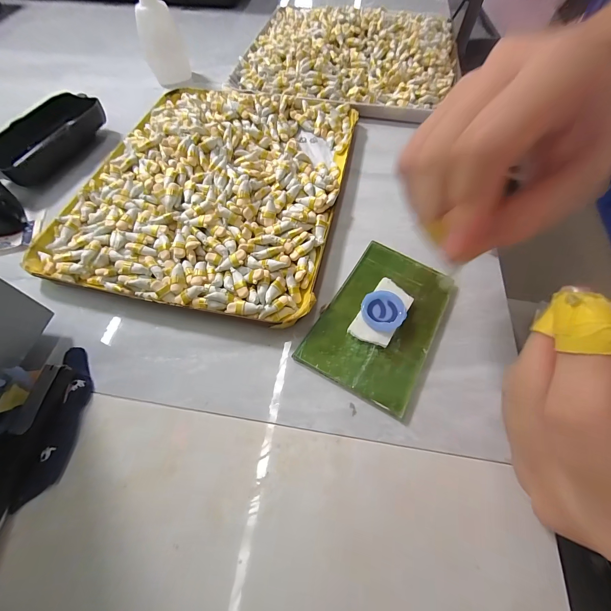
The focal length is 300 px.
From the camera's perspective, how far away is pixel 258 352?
183 mm

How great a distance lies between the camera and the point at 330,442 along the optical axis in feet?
0.52

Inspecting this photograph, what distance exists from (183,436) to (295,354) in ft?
0.24

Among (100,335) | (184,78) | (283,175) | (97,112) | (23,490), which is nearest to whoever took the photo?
(23,490)

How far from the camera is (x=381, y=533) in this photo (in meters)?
0.14

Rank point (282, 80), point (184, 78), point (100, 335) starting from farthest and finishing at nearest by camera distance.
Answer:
point (184, 78) → point (282, 80) → point (100, 335)

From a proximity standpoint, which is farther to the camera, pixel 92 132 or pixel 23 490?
pixel 92 132

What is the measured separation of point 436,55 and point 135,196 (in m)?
0.34

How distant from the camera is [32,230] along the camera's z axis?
0.761 ft

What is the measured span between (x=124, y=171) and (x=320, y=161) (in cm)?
16.1

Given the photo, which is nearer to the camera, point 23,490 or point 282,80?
point 23,490

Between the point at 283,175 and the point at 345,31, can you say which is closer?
the point at 283,175

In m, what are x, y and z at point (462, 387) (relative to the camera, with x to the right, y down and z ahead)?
(0.090, 0.047, 0.170)

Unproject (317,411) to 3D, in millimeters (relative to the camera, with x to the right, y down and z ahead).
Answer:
(7, 59, 166)

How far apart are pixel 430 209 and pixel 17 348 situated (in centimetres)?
24.2

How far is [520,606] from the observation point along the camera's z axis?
4.88 inches

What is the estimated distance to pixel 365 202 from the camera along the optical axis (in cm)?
24.4

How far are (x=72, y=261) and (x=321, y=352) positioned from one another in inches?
7.03

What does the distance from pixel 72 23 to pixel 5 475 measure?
57.8 centimetres

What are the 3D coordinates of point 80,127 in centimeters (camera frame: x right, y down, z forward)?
(-20.5, -16.3, 27.0)

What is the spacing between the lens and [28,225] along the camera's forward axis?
0.763 feet

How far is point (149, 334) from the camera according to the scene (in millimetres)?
189

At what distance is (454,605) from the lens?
126mm
